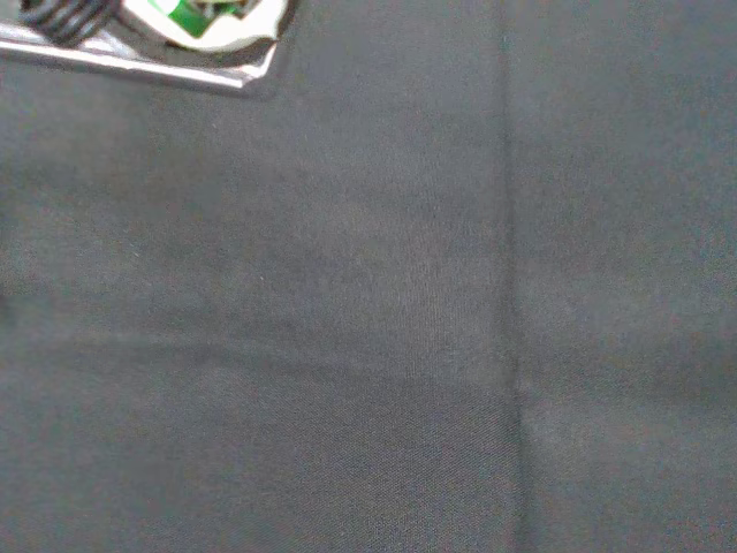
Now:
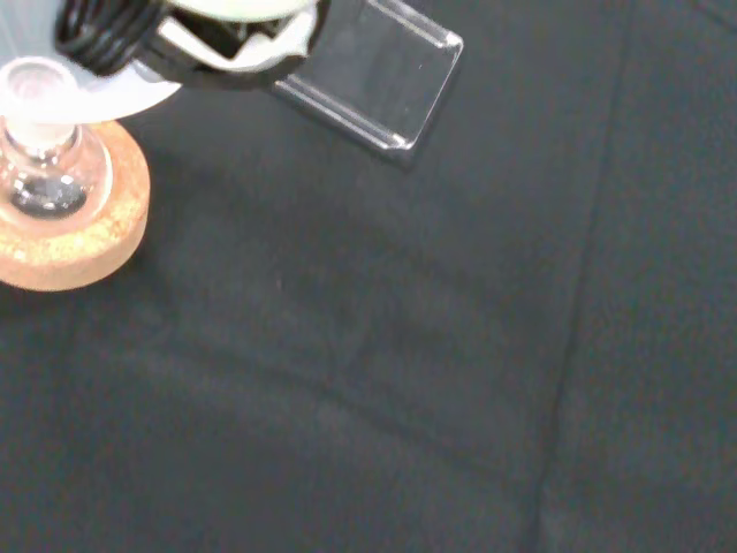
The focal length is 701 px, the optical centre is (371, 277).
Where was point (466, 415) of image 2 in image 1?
[397, 327]
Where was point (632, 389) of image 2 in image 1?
[607, 242]
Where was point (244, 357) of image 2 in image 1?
[104, 341]
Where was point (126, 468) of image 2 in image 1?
out of view
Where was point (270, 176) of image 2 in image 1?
[107, 152]
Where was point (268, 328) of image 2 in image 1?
[129, 303]
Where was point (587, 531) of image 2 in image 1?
[591, 416]
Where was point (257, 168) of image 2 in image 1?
[90, 149]
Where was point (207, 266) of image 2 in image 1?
[46, 260]
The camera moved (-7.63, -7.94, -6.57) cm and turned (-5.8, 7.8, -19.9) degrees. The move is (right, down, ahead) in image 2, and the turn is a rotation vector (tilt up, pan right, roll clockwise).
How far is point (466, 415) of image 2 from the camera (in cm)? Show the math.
Match in image 1: (397, 327)
Lens distortion: small
Without the rotation = (397, 327) rotated by (5.8, -7.8, 19.9) degrees = (297, 247)
Parallax in x = 297 - 466 = -169 px
Pixels from centre = 297 - 371 = -74 px
Depth = (focal length * move right - pixels from centre * move ahead) / parallax = (701 * (-7.63) - (-74) * (-6.57)) / (-169) = (-5348.63 - 486.18) / (-169) = -5834.81 / (-169) = 34.5 cm
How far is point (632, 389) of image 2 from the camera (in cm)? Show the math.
Match in image 1: (607, 242)
Lens distortion: small
Without the rotation = (607, 242) rotated by (5.8, -7.8, 19.9) degrees = (517, 238)
Parallax in y = 238 - 389 = -151 px
Pixels from centre = 238 - 277 = -39 px
Depth = (focal length * move down - pixels from centre * move ahead) / parallax = (701 * (-7.94) - (-39) * (-6.57)) / (-151) = (-5565.94 - 256.23) / (-151) = -5822.17 / (-151) = 38.6 cm
